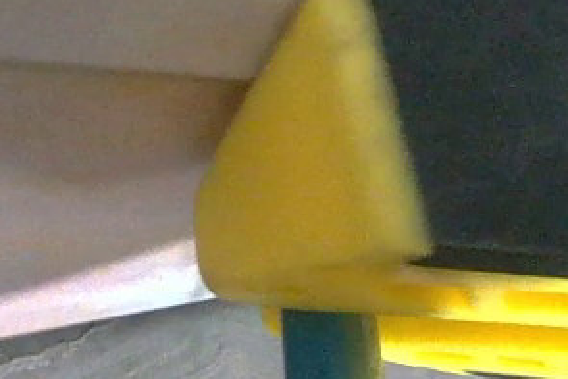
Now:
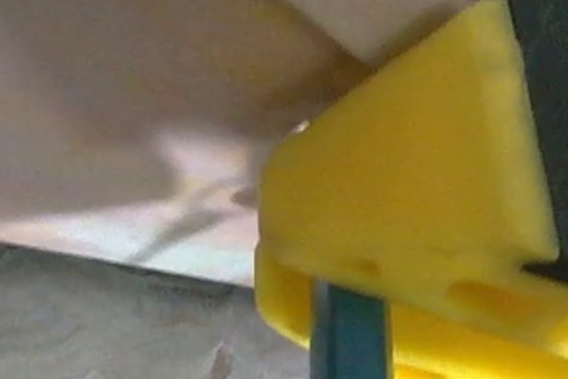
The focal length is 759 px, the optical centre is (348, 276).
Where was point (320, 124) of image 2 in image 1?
moved
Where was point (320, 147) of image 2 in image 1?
moved
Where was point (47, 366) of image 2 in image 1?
out of view
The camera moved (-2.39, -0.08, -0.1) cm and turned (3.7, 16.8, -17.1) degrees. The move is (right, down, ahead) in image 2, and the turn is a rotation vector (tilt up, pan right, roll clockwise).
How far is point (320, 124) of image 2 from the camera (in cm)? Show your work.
In image 1: it moved, so can't triangulate
Depth: about 10.0 cm
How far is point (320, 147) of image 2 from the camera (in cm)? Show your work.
In image 1: it moved, so can't triangulate
Depth: about 9.8 cm
